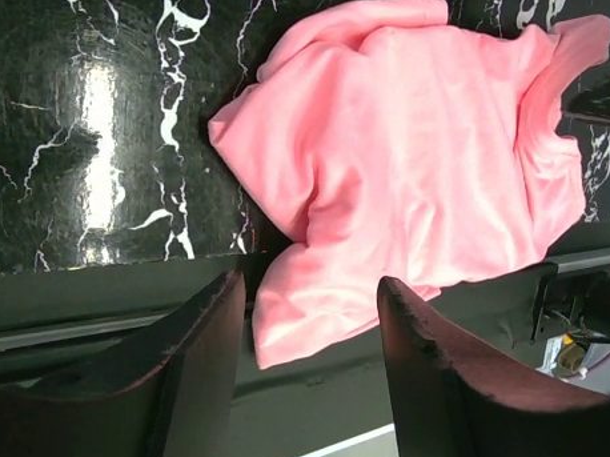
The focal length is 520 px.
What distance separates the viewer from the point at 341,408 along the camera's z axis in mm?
405

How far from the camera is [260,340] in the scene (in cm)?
33.1

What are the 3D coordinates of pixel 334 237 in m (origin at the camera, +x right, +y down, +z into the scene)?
(0.017, 0.005, 0.296)

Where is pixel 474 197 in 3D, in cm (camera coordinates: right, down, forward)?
(13.0, -2.3, 39.3)

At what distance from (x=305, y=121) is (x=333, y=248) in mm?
73

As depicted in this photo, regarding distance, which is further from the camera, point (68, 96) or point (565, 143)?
point (565, 143)

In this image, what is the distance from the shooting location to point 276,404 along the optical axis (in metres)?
0.37

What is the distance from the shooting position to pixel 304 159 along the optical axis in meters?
0.29

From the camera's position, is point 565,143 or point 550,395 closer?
point 550,395

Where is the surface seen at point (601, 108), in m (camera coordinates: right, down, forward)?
(0.207, -0.084, 0.353)

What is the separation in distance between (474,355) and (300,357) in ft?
0.96

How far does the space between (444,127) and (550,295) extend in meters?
0.27

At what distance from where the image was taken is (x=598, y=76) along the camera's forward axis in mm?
490

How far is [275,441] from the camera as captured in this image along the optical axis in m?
0.38

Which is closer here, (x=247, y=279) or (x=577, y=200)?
(x=247, y=279)

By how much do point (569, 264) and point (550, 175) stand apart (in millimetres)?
155

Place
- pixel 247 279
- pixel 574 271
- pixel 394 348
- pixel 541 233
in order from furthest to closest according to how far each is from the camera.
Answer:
1. pixel 574 271
2. pixel 541 233
3. pixel 247 279
4. pixel 394 348

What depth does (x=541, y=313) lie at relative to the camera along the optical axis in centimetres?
52.7

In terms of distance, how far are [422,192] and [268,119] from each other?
0.14 meters

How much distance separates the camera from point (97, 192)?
0.27 meters

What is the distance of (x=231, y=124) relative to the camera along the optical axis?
27.7 cm

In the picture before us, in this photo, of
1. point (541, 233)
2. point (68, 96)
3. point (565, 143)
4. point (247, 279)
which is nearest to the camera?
point (68, 96)

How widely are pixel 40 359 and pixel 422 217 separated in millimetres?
255
